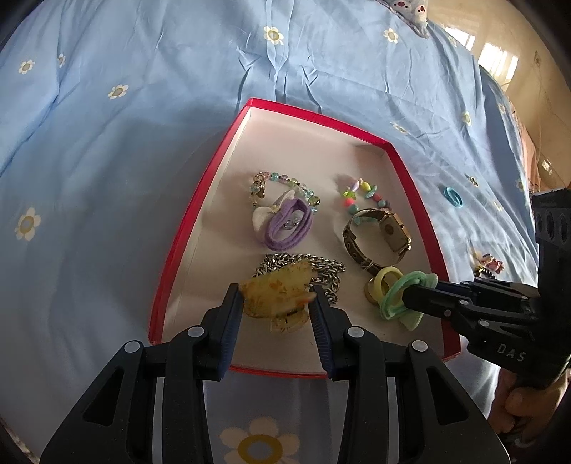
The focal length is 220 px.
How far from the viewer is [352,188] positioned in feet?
0.70

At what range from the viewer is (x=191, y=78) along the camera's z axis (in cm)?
31.0

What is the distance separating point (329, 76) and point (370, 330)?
0.46m

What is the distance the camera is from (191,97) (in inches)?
11.91

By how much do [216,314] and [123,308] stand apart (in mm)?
78

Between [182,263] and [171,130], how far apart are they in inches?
7.94

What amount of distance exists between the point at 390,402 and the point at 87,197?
0.32 meters

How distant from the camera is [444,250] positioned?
19.7 cm

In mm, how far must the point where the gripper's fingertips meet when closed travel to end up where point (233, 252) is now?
39

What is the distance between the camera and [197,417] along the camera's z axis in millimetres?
41

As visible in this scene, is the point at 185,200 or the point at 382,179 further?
the point at 382,179

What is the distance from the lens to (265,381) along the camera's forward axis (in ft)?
0.35

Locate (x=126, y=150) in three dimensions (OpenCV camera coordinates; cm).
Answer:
(-17.6, -9.9, 20.2)

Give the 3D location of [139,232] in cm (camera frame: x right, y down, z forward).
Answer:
(-10.4, -0.2, 14.5)

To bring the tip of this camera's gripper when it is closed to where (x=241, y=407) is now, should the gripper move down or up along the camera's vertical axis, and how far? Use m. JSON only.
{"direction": "down", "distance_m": 0.062}

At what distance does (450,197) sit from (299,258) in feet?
0.95

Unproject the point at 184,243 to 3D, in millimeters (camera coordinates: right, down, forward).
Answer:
(-53, 5, 121)

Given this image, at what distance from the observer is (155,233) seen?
0.481 ft

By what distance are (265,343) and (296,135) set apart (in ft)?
0.77

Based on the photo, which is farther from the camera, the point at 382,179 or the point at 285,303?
the point at 382,179

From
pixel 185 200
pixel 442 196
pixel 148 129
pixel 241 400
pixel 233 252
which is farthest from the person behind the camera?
pixel 442 196

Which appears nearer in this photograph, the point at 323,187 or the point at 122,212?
the point at 122,212

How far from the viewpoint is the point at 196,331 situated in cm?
7.5

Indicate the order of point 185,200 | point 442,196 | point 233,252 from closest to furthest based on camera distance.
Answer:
point 233,252 < point 185,200 < point 442,196

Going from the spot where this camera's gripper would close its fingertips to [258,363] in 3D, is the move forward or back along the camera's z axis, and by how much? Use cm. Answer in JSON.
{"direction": "back", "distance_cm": 2.2}

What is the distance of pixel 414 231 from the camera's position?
0.638ft

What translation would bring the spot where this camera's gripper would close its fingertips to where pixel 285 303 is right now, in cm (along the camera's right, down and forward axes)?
(0.5, -0.2, -3.0)
